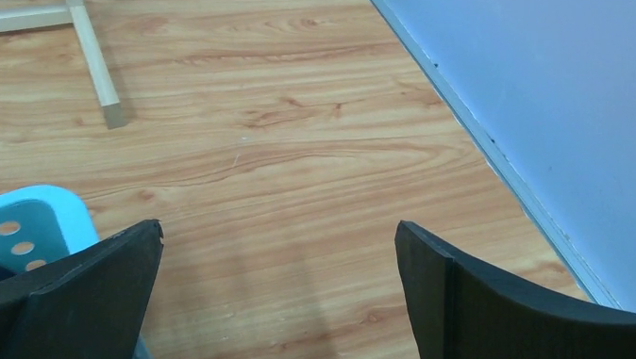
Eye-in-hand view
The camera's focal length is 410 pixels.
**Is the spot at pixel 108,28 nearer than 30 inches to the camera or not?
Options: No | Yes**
Yes

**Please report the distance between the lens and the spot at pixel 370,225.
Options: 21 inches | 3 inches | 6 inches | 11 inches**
11 inches

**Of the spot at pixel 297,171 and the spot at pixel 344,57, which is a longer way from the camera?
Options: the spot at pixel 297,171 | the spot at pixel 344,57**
the spot at pixel 344,57

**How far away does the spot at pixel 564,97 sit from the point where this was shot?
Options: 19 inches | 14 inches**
14 inches

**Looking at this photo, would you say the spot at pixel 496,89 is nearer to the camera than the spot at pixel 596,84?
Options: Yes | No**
No

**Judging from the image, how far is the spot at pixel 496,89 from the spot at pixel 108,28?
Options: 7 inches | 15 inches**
15 inches

